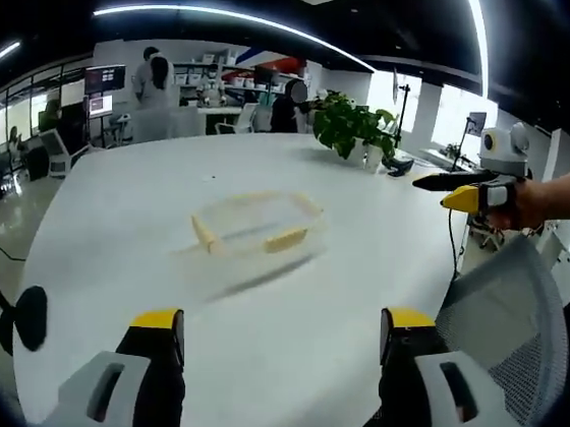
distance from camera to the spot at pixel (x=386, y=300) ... 272 millimeters
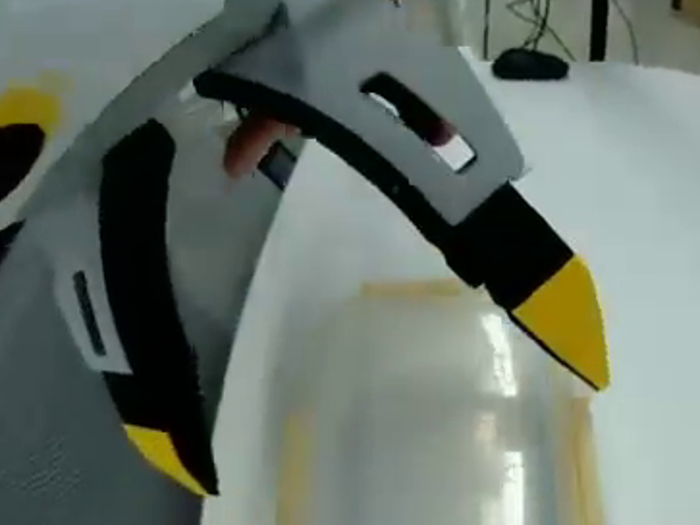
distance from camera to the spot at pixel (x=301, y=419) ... 237 millimeters
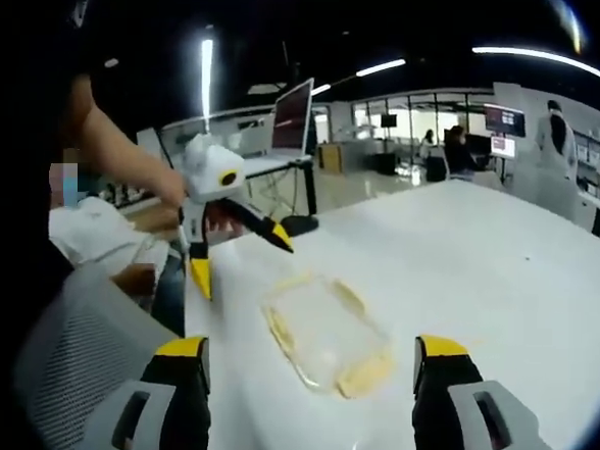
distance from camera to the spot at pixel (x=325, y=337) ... 228 millimeters
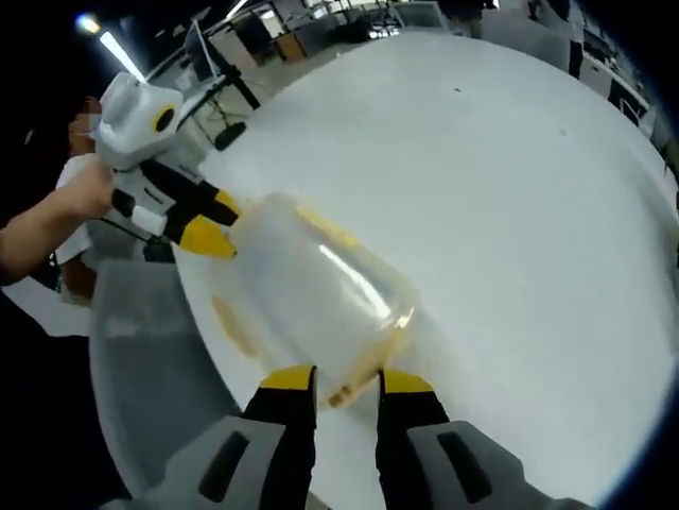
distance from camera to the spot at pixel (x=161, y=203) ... 136 millimeters
